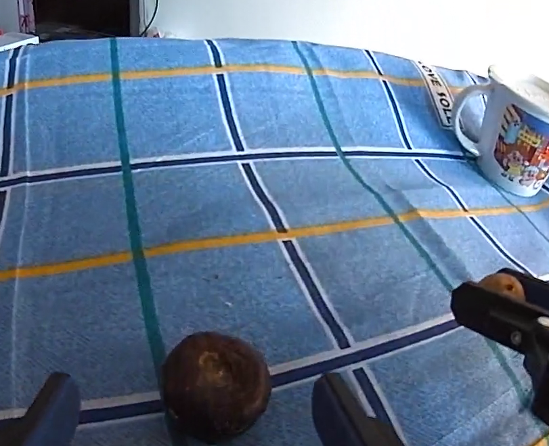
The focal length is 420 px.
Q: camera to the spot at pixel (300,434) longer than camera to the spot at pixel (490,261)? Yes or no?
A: no
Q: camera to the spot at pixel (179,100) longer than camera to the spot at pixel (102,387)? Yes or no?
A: yes
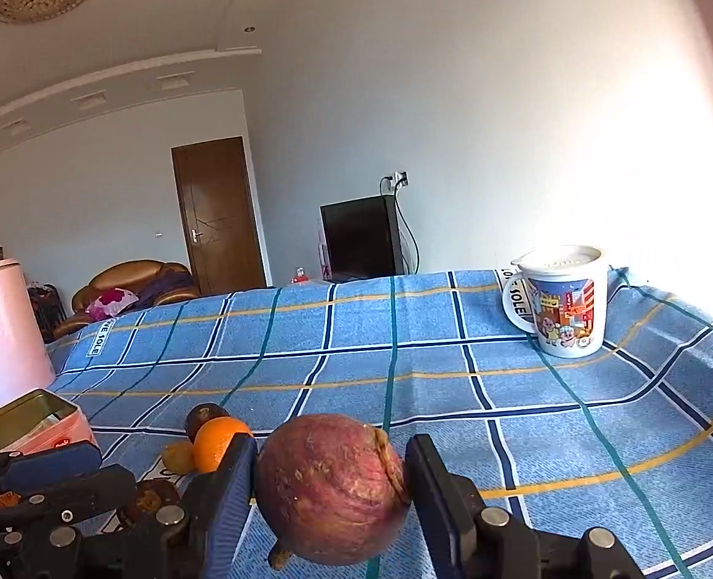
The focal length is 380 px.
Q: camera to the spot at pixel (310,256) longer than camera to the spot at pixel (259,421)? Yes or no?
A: yes
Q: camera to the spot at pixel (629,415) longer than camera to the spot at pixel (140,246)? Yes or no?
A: no
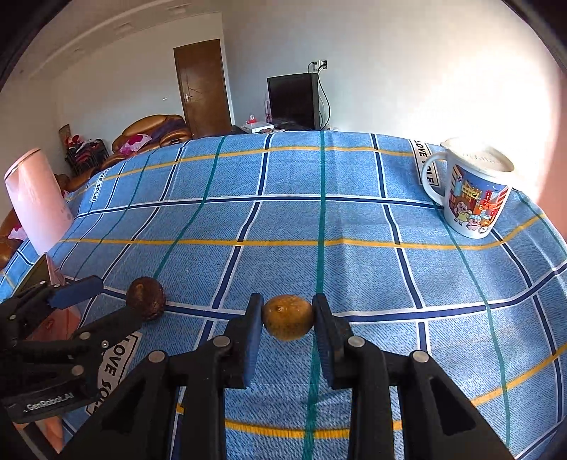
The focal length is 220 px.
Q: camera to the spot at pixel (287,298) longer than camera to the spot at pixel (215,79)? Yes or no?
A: no
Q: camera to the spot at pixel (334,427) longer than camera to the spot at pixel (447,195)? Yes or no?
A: no
